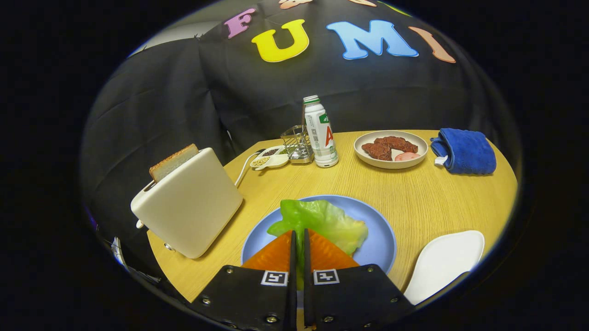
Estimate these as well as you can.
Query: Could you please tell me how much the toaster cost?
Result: I'm sorry, but the photo can't show how much the toaster cost.
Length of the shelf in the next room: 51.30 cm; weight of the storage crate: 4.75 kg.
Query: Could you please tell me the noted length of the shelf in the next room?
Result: 51.30 cm
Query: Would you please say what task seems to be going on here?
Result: Handling lettuce with a gripper
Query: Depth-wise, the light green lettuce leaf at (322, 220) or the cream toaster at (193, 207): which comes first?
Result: The light green lettuce leaf.
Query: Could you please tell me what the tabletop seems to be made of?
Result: Light-coloured wood
